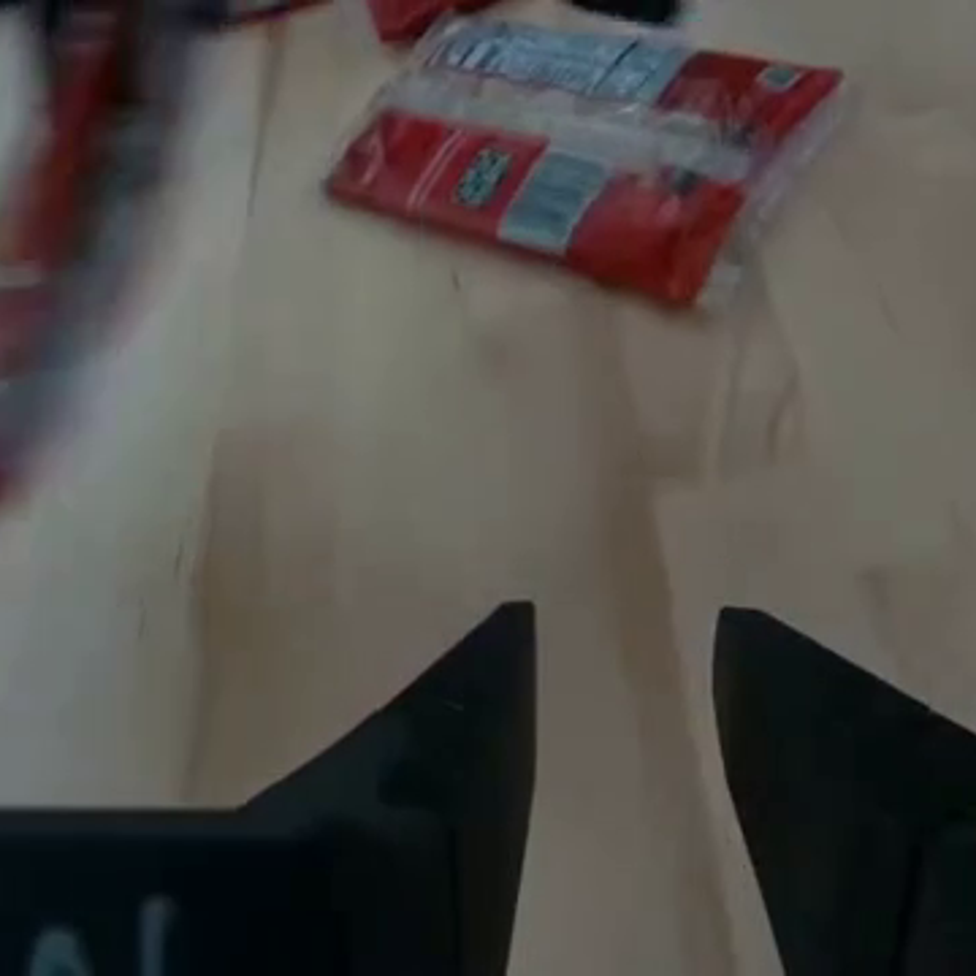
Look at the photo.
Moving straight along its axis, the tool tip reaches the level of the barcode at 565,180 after 20.4 centimetres.
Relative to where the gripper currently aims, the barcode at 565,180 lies 0.8 centimetres to the left and 5.5 centimetres up.
